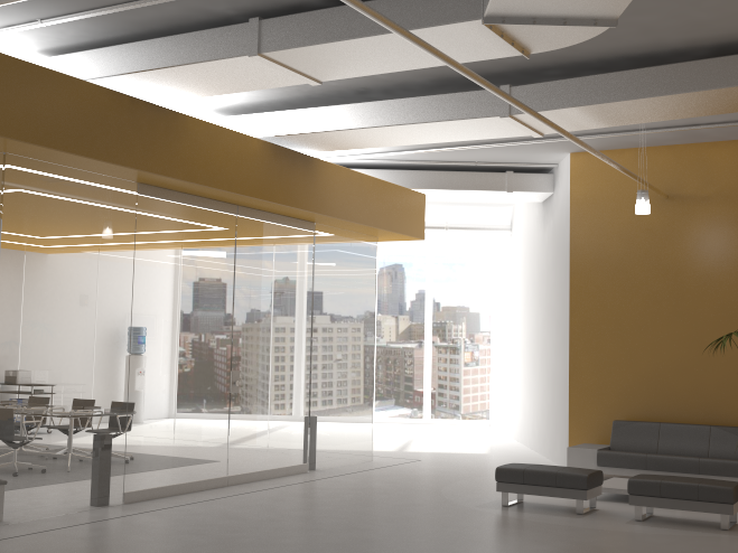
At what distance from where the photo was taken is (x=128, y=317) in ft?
33.2

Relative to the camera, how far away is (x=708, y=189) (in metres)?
13.3

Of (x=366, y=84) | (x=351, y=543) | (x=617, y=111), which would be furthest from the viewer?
(x=366, y=84)

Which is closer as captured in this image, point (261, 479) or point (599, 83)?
point (599, 83)

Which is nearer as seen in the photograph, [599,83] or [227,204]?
[599,83]

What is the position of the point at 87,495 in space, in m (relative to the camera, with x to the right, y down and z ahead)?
(-2.71, 2.11, 9.61)

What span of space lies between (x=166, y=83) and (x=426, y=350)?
13445mm

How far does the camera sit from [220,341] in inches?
451

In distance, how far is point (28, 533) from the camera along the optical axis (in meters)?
8.39

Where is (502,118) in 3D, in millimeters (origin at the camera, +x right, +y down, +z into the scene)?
(1354, -1610, 10072)

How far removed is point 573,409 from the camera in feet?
45.8

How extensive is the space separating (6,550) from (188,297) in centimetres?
386

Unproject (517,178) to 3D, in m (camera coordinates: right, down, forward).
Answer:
(2.31, -1.52, 15.40)

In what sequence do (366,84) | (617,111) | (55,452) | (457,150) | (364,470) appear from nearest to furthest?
(55,452) < (617,111) < (366,84) < (364,470) < (457,150)

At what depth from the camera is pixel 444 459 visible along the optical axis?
14959mm

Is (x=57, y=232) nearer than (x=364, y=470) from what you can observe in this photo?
Yes

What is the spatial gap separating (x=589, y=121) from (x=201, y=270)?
179 inches

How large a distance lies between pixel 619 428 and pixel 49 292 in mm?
7694

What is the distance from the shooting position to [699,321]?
13218mm

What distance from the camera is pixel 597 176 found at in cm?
1404

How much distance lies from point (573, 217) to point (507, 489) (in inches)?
197

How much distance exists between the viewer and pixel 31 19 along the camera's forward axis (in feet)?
29.1

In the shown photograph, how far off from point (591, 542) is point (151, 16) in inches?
236
